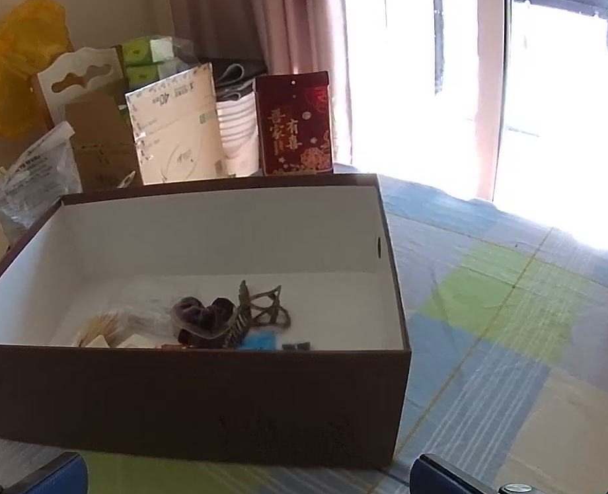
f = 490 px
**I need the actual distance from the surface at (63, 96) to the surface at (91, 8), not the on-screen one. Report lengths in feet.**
2.0 ft or so.

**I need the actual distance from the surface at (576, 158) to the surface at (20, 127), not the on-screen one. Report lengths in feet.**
6.1 ft or so.

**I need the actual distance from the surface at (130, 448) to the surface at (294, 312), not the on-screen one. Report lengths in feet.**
0.7 ft or so.

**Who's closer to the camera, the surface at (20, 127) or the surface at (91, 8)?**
The surface at (20, 127), by the look of it.

